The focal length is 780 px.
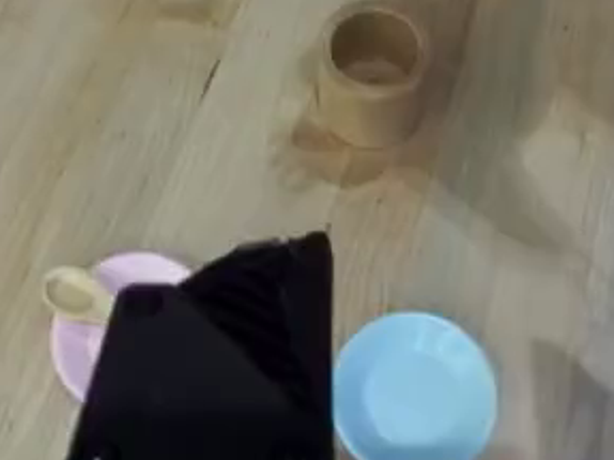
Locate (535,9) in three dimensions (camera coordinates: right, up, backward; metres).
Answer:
(0.135, 0.130, -0.449)

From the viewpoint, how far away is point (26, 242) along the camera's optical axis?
41.4 cm

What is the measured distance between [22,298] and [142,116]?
4.57 inches

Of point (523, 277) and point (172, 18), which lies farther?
point (172, 18)

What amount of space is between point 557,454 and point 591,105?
0.189 m

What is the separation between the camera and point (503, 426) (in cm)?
36.9

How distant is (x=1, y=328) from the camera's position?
39.8cm

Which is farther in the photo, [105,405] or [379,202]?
[379,202]

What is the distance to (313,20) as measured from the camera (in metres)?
0.454

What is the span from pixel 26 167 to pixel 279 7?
170 millimetres

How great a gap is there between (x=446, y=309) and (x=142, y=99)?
205 mm

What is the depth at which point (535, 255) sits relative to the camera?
0.397 meters

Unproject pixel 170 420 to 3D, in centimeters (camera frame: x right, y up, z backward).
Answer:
(-2.1, -3.0, -12.4)

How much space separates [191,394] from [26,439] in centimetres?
28.5

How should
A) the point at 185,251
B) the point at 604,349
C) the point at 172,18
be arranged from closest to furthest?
the point at 604,349 → the point at 185,251 → the point at 172,18

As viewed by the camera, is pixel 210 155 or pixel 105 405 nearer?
pixel 105 405

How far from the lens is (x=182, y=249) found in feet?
1.339

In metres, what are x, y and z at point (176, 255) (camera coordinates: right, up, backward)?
(-0.067, -0.013, -0.407)

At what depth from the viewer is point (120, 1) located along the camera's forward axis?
46.5 cm

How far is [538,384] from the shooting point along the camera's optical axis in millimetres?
375

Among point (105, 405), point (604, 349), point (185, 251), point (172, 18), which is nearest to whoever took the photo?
point (105, 405)

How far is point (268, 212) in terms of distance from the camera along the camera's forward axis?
41.3cm

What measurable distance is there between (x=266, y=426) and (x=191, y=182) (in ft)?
1.021
